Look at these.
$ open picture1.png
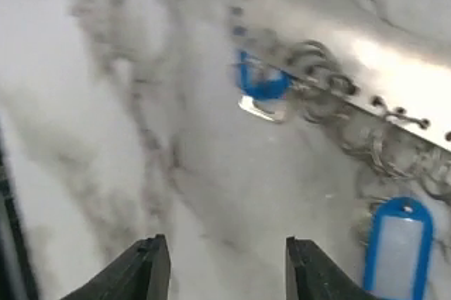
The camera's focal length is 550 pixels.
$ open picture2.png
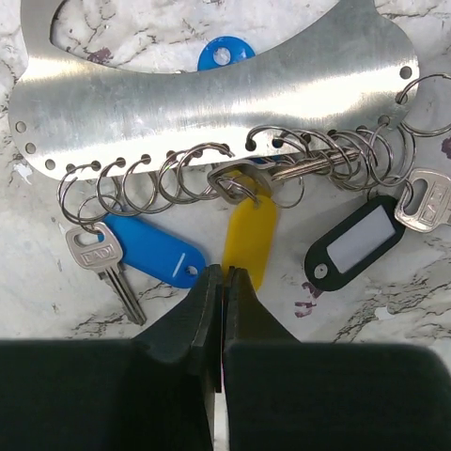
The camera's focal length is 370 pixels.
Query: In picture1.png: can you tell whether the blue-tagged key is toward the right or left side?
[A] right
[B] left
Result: [A] right
